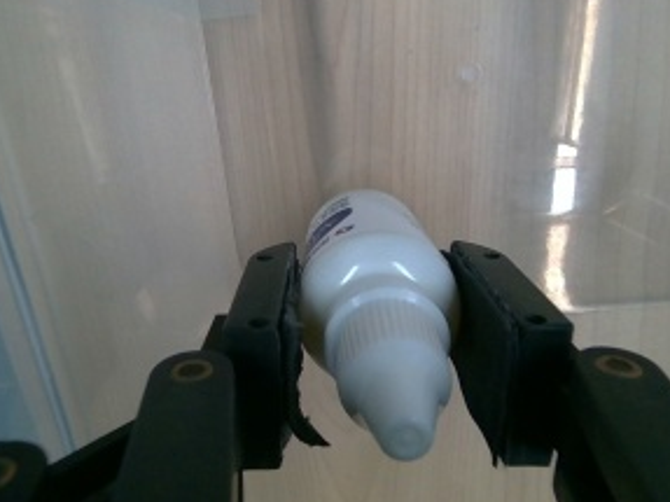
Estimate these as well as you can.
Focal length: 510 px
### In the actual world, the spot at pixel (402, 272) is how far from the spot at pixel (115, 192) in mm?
~100 millimeters

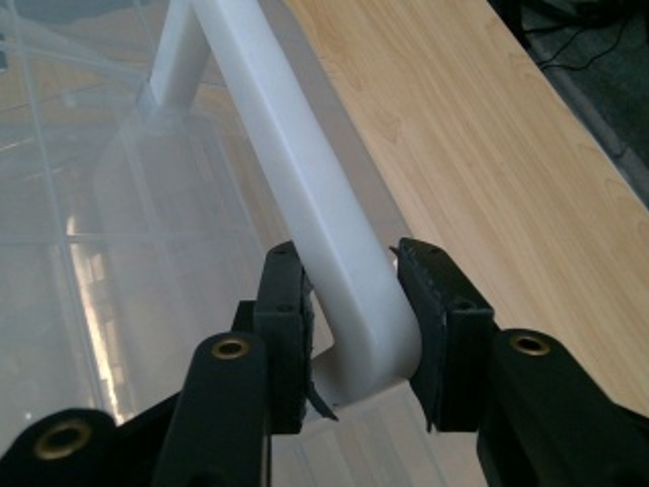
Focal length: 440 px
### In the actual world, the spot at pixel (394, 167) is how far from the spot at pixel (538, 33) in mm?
~1312 millimeters

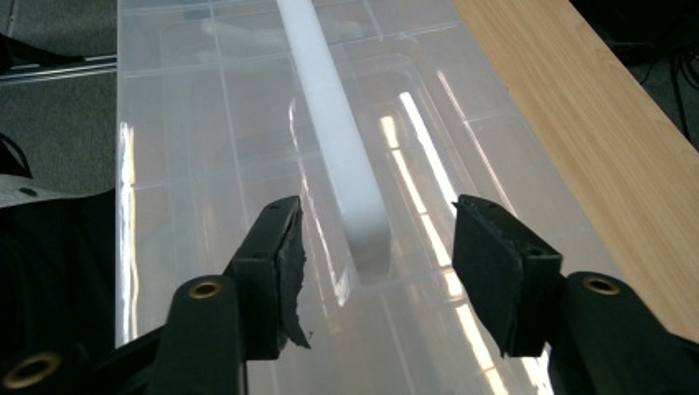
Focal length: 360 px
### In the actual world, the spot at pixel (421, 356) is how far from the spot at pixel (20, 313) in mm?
~317 millimeters

